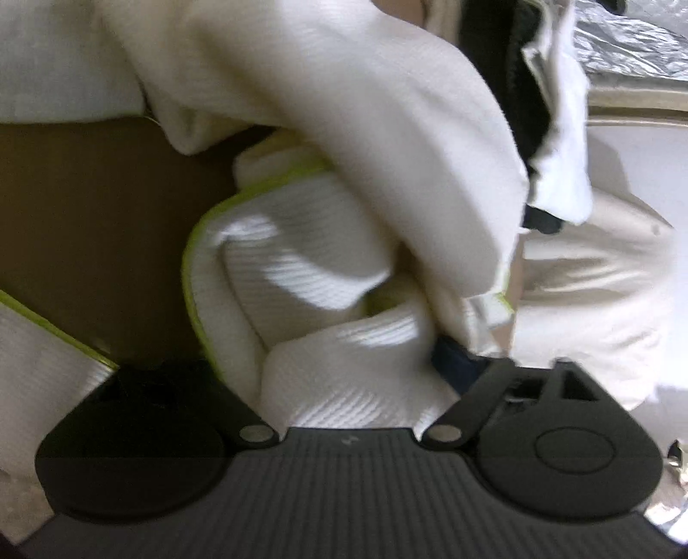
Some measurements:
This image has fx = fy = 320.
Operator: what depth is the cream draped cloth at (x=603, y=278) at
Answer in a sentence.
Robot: The cream draped cloth at (x=603, y=278) lies at roughly 78.1 cm from the camera.
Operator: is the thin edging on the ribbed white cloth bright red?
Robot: no, the edging on that cloth is yellow-green, not red.
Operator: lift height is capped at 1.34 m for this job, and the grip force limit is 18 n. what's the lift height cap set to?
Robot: 1.34 m
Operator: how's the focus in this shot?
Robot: a bit soft and blurry
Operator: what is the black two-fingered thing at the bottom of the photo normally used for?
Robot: it's a gripper, used for grabbing and holding things.
